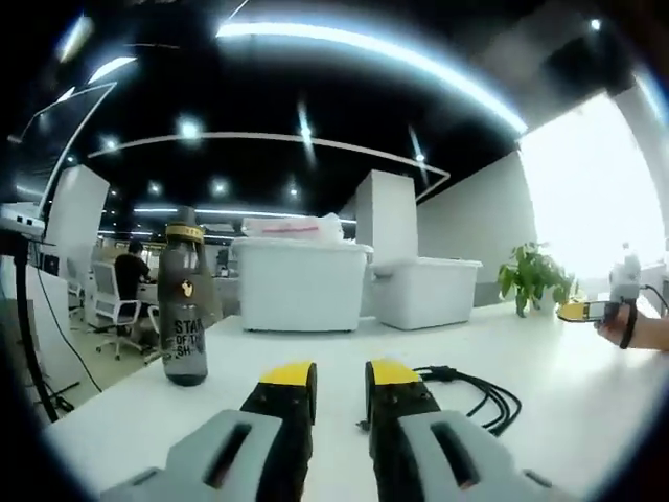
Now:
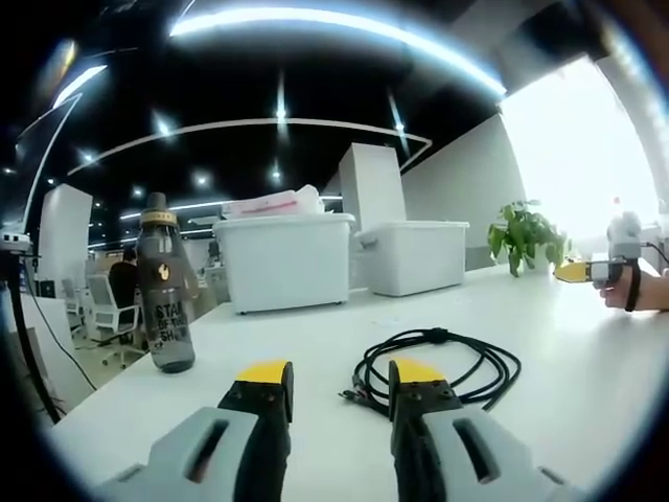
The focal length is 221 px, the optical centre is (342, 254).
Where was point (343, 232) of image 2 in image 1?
[360, 263]
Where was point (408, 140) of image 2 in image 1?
[427, 171]
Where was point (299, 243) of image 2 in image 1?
[316, 269]
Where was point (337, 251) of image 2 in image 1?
[352, 281]
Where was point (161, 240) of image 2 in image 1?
[187, 255]
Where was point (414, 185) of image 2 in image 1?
[429, 217]
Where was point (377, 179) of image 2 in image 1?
[393, 208]
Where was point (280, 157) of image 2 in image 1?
[300, 175]
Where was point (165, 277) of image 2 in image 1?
[188, 294]
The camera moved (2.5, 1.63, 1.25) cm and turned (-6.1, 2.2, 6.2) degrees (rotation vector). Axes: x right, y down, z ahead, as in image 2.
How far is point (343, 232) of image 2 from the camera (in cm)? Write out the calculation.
Match in image 1: (360, 263)
Lens distortion: small
With the camera's turn undone = (360, 263) rotated by (6.1, -2.2, -6.2) degrees = (351, 238)
Shift in x = 351 - 343 = 8 px, too small to triangulate
Depth by eye ≈ 64.9 cm
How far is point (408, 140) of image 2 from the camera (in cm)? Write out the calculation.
Match in image 1: (427, 171)
Lens distortion: too large to triangulate
Depth by eye ≈ 323.6 cm
